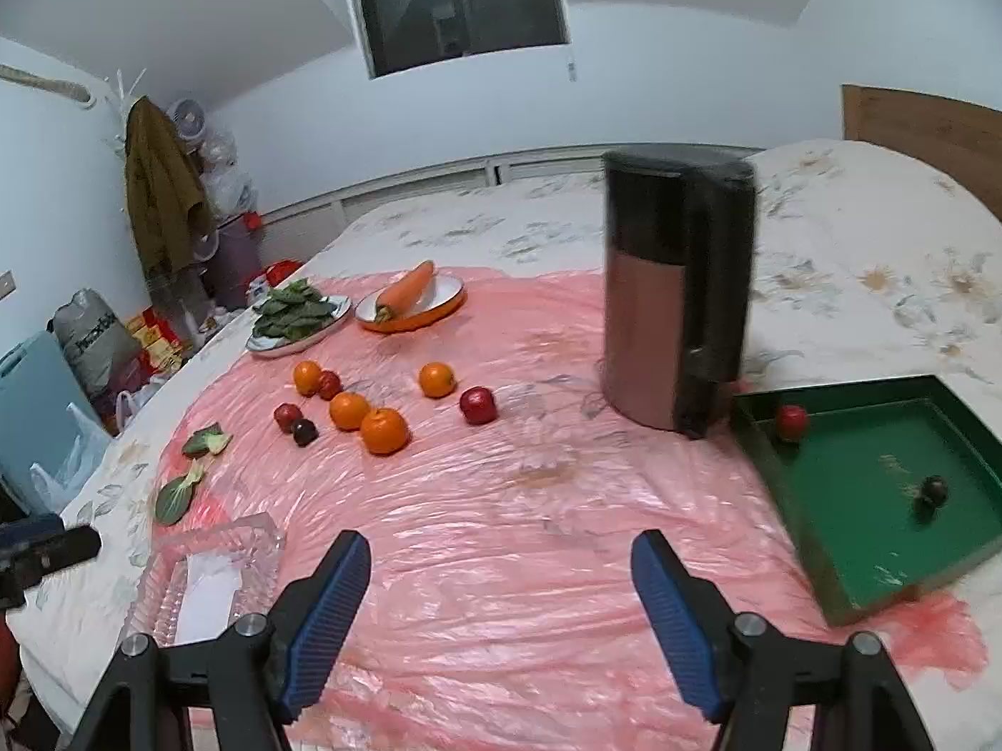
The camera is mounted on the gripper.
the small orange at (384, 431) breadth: 4 cm
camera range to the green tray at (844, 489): 27 cm
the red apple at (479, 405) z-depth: 40 cm
